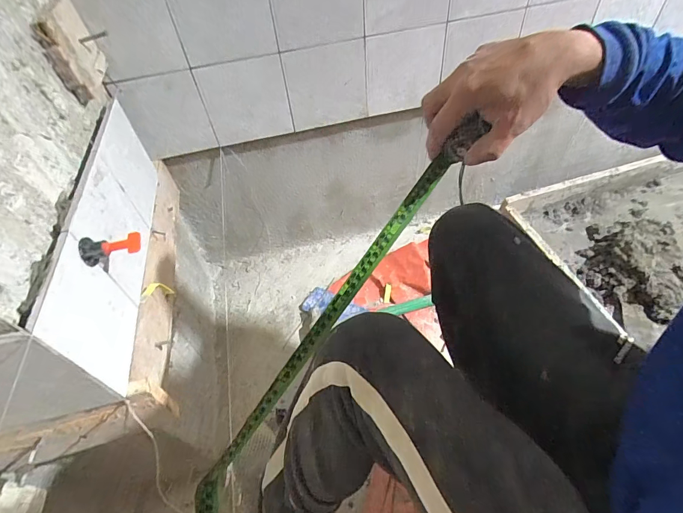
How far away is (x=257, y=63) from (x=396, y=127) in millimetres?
315

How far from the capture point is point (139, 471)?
26.40 inches

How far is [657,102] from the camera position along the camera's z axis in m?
0.342

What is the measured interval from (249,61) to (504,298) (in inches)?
21.36

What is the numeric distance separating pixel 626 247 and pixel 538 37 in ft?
2.521

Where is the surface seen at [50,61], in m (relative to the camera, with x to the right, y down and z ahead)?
(-0.367, -0.245, 0.475)

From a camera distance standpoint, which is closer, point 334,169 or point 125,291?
point 125,291

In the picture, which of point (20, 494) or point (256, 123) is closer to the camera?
point (20, 494)

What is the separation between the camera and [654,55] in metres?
0.317

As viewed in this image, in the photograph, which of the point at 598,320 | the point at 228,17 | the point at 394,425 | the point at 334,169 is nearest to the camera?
the point at 394,425

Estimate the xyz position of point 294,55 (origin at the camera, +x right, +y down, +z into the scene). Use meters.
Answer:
(-0.080, -0.342, 0.641)

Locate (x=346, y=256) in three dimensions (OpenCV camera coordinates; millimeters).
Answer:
(14, -1, 1038)

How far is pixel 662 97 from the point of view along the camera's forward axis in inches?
13.36

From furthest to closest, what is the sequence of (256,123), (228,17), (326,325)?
(256,123), (228,17), (326,325)

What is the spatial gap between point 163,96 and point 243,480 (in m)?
0.697

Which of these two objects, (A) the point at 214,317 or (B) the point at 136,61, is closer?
(B) the point at 136,61

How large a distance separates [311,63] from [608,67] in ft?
1.550

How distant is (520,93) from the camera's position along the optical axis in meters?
0.317

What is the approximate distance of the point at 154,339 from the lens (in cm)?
53.3

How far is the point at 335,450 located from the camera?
41.9cm

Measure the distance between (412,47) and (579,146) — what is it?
60.7 centimetres

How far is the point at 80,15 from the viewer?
0.550m

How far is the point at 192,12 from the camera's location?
58.8 centimetres
